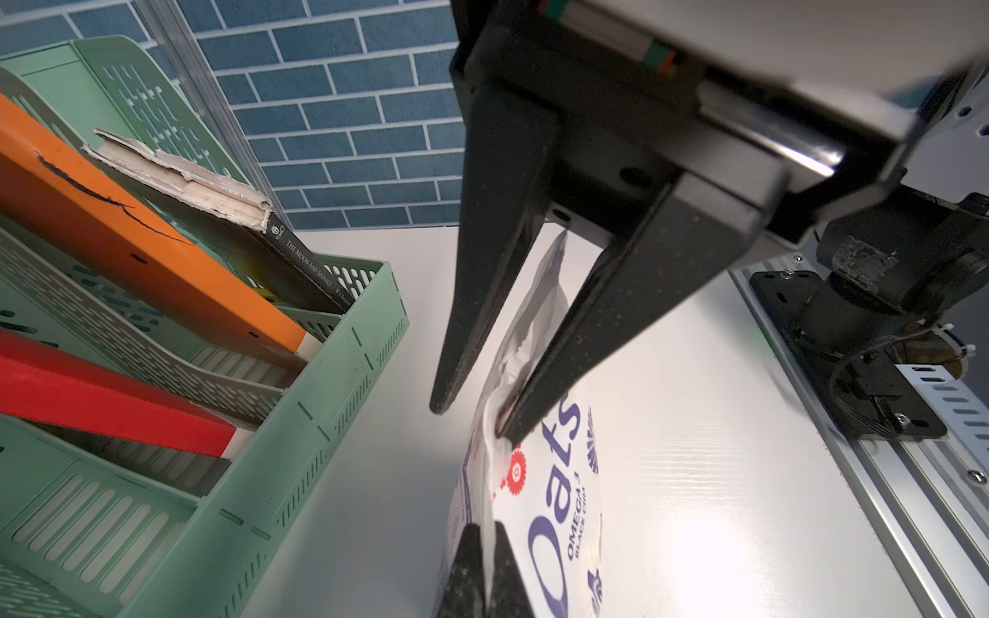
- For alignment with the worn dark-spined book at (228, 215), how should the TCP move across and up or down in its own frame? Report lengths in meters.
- To line the gripper up with the worn dark-spined book at (228, 215) in its own frame, it should move 0.159 m to the left and 0.051 m up.
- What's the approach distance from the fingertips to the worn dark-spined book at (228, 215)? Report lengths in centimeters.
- Approx. 16.2 cm.
